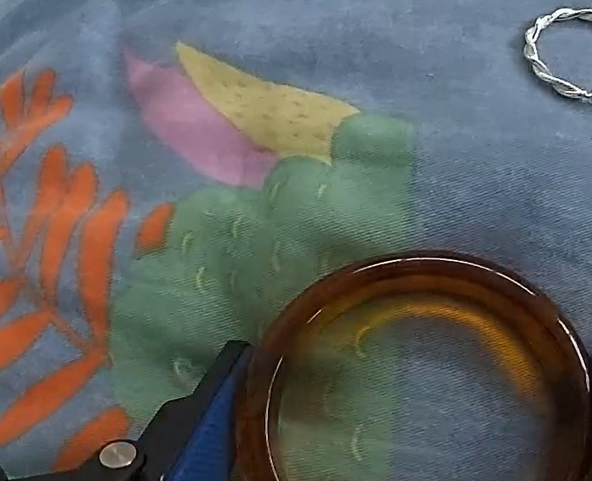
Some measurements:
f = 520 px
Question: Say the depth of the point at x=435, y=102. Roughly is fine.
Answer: It's 0.13 metres away.

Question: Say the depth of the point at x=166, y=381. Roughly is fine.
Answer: It's 0.12 metres away.

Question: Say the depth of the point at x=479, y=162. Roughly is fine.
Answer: It's 0.12 metres away.

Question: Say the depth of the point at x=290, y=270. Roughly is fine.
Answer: It's 0.12 metres away.

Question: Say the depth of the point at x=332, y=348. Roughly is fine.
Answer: It's 0.11 metres away.

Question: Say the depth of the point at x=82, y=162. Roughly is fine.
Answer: It's 0.15 metres away.

